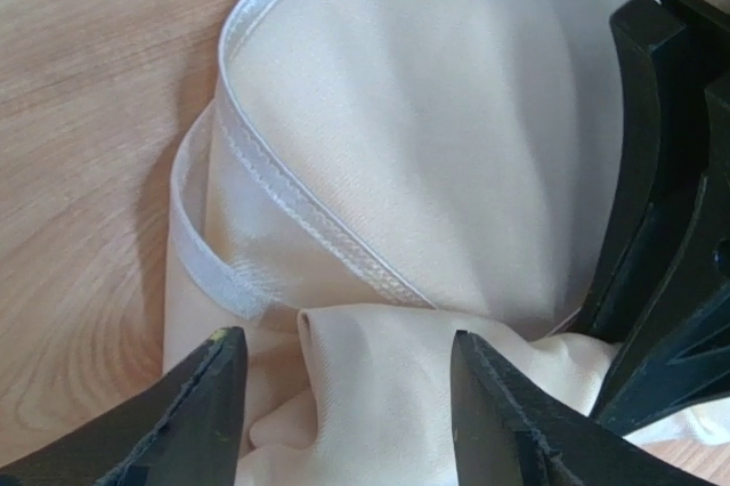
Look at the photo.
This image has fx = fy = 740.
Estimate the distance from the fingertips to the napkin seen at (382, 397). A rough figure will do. 3 centimeters
